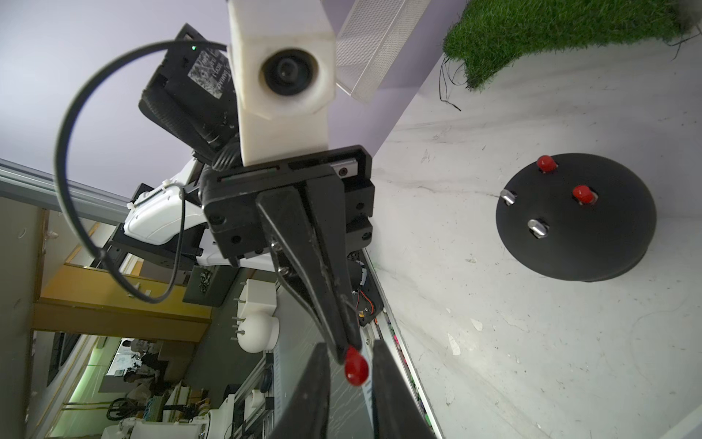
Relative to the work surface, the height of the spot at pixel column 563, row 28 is 4.4 cm.
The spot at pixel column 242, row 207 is 34.7 cm above the work surface.
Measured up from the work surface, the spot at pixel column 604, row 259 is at 7.8 cm.
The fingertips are 30.3 cm off the work surface.
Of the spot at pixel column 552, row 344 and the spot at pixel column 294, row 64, the spot at pixel column 294, row 64 is higher.
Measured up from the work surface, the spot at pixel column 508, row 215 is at 11.0 cm.
